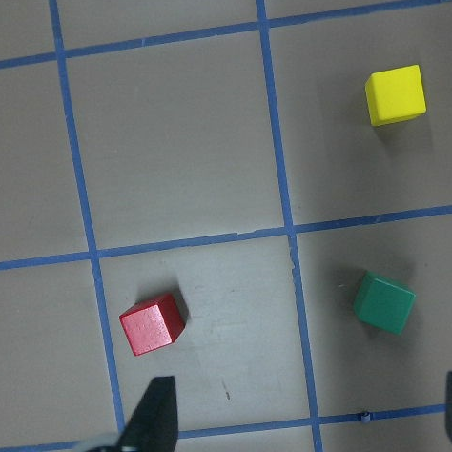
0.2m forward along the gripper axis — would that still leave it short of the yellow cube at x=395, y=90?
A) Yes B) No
A
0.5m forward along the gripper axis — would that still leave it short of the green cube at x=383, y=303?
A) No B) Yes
A
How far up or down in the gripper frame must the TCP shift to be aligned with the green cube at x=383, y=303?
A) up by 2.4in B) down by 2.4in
B
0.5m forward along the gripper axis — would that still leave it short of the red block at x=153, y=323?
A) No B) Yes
A
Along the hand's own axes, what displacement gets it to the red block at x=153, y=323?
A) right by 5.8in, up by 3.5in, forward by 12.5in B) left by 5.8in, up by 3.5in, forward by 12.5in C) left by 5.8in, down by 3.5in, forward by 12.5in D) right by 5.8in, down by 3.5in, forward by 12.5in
C
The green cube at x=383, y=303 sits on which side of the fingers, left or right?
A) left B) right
B
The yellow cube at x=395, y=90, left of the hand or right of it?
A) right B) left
A
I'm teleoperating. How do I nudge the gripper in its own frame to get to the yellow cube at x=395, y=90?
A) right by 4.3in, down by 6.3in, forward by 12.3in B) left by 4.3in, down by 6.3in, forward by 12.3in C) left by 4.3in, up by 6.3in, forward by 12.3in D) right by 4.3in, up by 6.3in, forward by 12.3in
D
